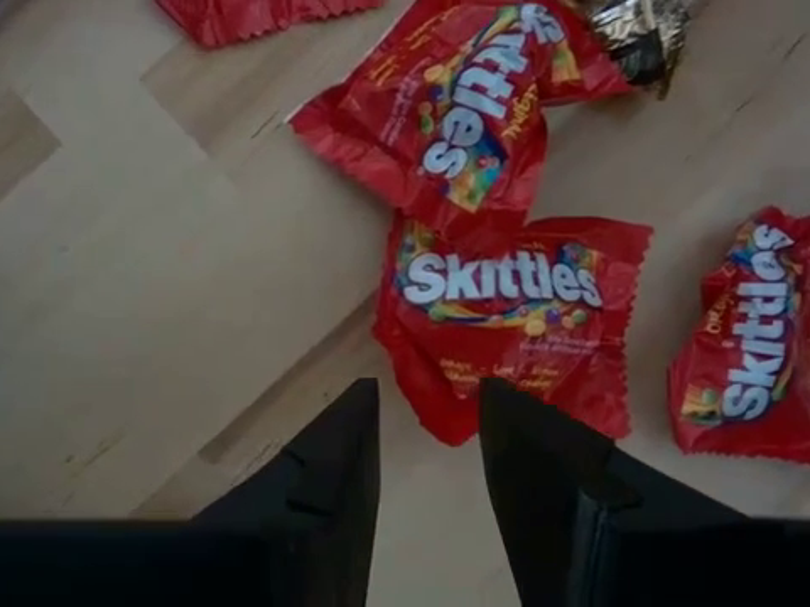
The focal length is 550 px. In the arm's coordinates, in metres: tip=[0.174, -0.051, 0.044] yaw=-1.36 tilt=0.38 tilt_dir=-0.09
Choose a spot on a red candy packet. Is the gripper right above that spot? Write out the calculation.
Red candy packet: pixel (763, 368)
Going straight down, the gripper lands at: (398, 385)
Error right in the picture ≈ 0.102 m
Error up in the picture ≈ 0.003 m
Picture right, in the arm's axes = (cos(yaw), sin(yaw)) = (cos(-1.36), sin(-1.36)) = (0.209, -0.978)
Picture up, in the arm's axes = (-sin(yaw), cos(yaw)) = (0.978, 0.209)
Move = error right × picture right + error up × picture up = 0.102 × (0.209, -0.978) + 0.003 × (0.978, 0.209) = (0.024, -0.099) m
Target = tip + move = (0.174, -0.051) + (0.024, -0.099) = (0.198, -0.150) m
Length of the move = √(0.024² + (-0.099)²) = 0.102 m
Lined up (within 0.02 m)? 0.102 ≥ 0.02, so no
